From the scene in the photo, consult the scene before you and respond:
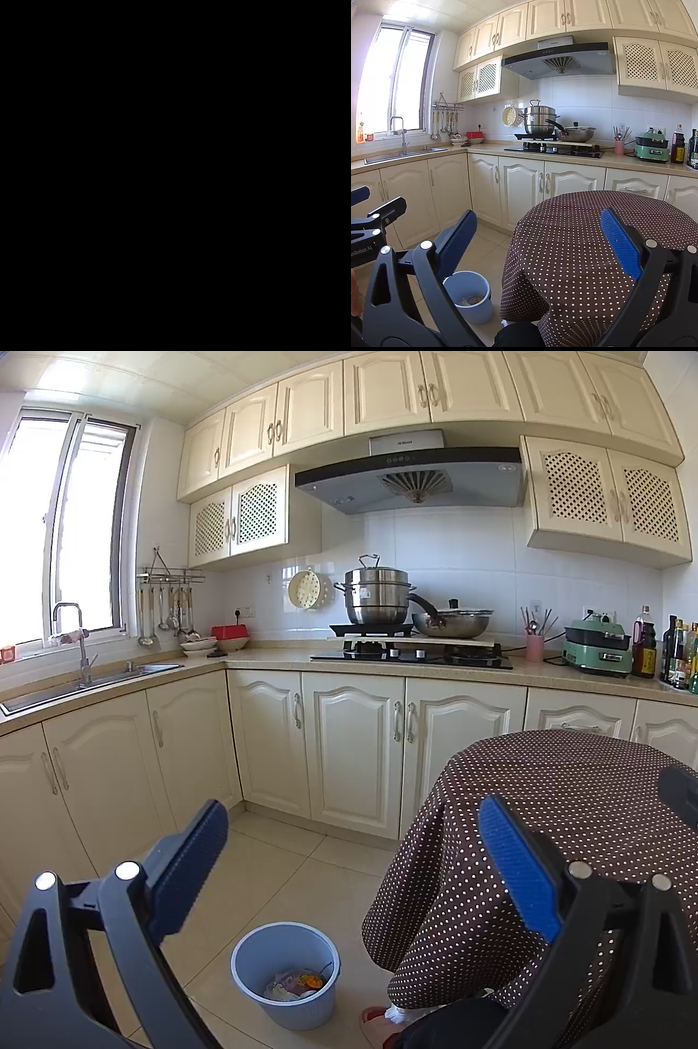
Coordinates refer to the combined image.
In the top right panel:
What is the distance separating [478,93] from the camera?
5.420 feet

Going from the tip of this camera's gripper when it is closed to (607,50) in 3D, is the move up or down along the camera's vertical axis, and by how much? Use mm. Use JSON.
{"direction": "up", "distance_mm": 828}

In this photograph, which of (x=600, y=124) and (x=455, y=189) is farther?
(x=455, y=189)

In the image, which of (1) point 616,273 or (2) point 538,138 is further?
(2) point 538,138

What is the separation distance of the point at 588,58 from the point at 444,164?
1.45 meters

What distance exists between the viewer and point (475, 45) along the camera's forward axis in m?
1.40

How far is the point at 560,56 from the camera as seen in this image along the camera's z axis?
974 mm

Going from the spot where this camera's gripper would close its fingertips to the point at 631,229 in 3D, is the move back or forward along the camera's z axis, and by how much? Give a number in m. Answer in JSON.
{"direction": "back", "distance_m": 0.052}

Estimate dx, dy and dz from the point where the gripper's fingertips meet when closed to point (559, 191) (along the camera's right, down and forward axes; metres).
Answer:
(0.221, 0.094, 0.954)

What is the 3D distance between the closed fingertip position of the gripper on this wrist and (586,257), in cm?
23.8

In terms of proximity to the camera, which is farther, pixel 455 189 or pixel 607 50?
pixel 455 189

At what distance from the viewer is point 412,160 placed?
1044 mm

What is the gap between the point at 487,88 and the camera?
1567 millimetres

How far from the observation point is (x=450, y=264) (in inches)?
2.92

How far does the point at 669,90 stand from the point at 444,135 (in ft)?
7.58

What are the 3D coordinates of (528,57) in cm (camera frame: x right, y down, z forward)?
(1.7, -89.3, 104.9)

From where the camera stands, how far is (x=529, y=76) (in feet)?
4.91

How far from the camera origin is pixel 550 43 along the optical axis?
1.03 meters

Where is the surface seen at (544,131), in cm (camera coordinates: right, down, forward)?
(16.7, -35.3, 134.8)

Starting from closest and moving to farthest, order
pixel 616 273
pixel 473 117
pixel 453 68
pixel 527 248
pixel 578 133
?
pixel 616 273
pixel 527 248
pixel 578 133
pixel 453 68
pixel 473 117

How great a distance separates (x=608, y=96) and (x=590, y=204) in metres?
1.19

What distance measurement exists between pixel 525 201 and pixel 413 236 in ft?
3.35

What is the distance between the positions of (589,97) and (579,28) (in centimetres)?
66.3

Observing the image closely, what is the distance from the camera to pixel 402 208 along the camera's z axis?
13.7cm

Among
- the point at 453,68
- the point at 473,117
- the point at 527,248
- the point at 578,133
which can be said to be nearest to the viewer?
the point at 527,248

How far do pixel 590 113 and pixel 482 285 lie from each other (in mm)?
1557

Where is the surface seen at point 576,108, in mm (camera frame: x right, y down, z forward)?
(486, -607, 1417)
